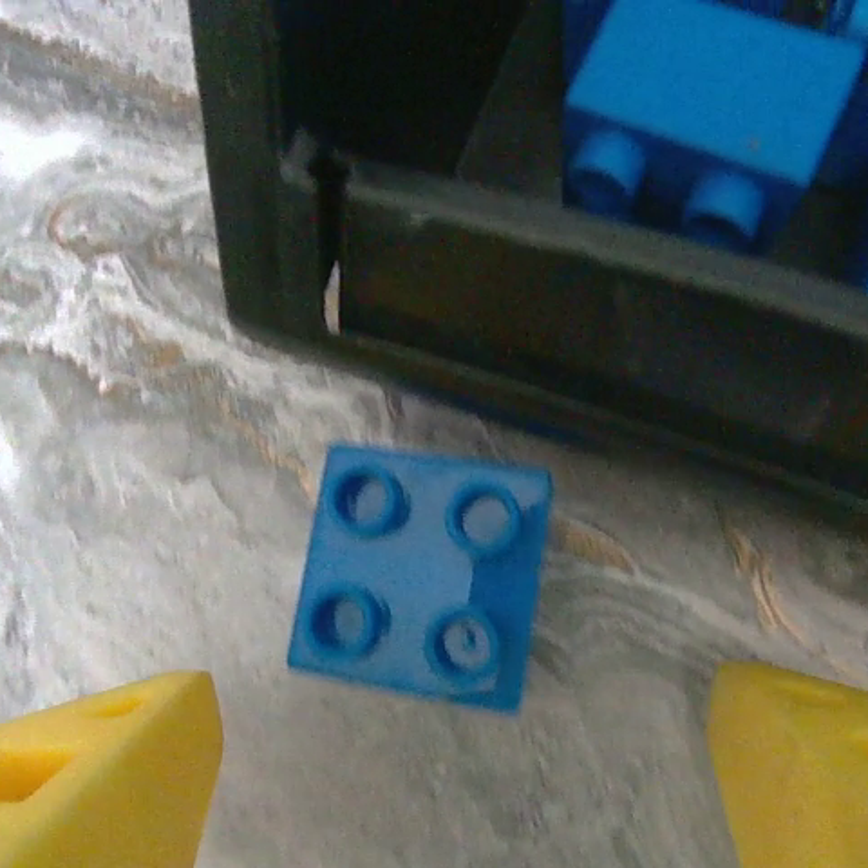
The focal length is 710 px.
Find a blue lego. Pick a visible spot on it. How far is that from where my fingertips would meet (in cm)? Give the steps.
Where the fingertips would meet: pixel (464, 702), depth: about 9.3 cm
Blue lego: pixel (420, 586), depth: about 9.2 cm
Ahead = object depth - fingertip depth = 9.2 - 9.3 = -0.1 cm
Right of the fingertips: about -0.6 cm
Down from the fingertips: about -1.6 cm
Total distance = sqrt(ahead^2 + right^2 + down^2) = sqrt((-0.1)^2 + (-0.6)^2 + (-1.6)^2) = 1.7 cm
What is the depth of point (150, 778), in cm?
7.5
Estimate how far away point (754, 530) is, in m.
0.11
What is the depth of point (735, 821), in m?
0.09
